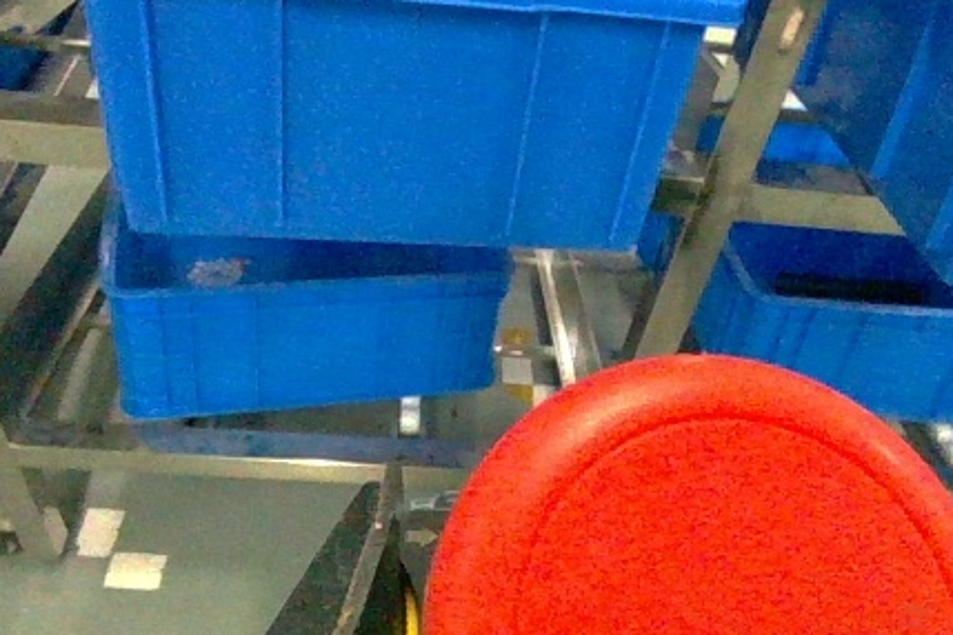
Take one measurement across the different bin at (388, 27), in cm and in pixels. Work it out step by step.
Real size ≈ 31.5 cm
Edge pixels: (90, 14), (698, 41)
Size in the image = √((698 - 90)² + (41 - 14)²) = 609 px
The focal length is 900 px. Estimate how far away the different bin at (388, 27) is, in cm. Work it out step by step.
Distance from the camera = focal length · real size / size in the image = 900 · 31.5 / 609 = 46.6 cm
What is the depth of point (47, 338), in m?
1.07
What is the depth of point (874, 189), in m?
0.69
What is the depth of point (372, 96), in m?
0.48
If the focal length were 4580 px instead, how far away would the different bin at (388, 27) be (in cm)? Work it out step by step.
Distance from the camera = focal length · real size / size in the image = 4580 · 31.5 / 609 = 236.9 cm
